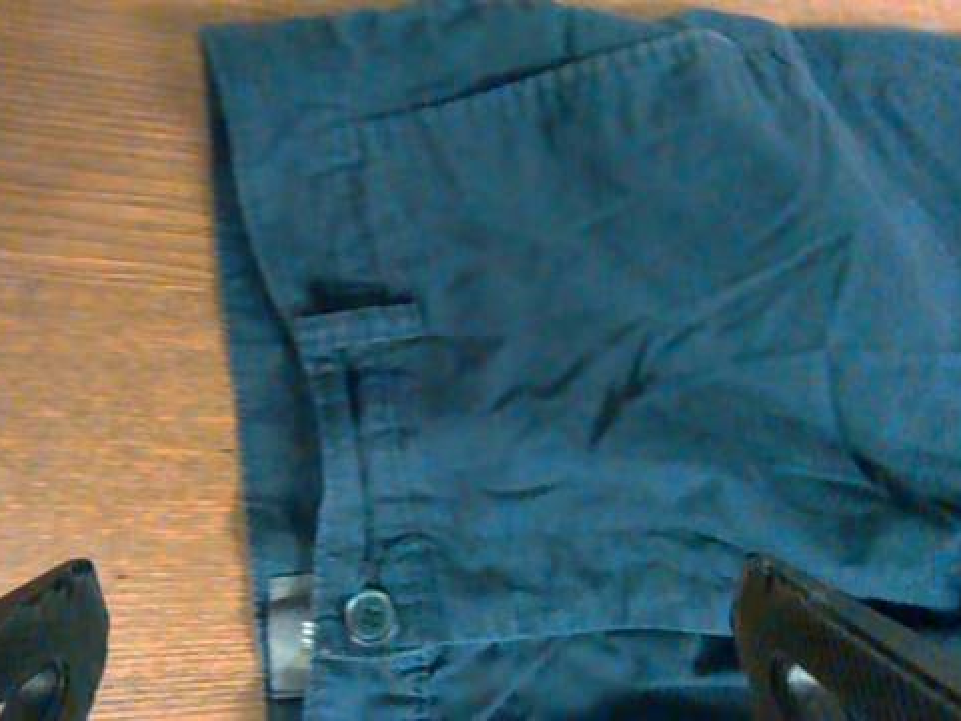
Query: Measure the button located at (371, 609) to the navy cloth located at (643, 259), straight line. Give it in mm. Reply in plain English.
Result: It's about 162 millimetres.
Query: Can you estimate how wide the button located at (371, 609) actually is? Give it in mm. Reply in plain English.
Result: About 17 millimetres across.
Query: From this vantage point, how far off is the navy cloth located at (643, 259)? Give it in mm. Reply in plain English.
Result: I'd estimate 248 millimetres.
